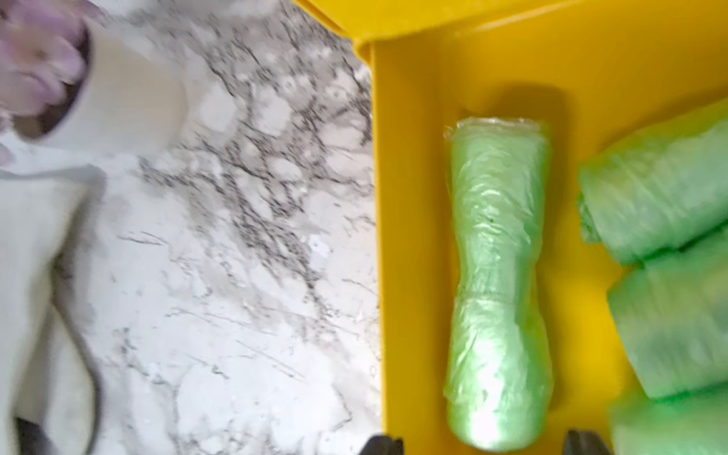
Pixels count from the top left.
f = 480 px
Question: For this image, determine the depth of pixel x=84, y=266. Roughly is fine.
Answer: approx. 35 cm

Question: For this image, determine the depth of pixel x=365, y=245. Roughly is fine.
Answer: approx. 23 cm

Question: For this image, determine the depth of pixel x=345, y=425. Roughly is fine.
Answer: approx. 23 cm

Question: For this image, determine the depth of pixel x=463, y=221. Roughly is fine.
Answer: approx. 17 cm

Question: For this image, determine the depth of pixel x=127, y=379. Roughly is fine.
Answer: approx. 31 cm

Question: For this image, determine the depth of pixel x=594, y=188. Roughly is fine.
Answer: approx. 14 cm

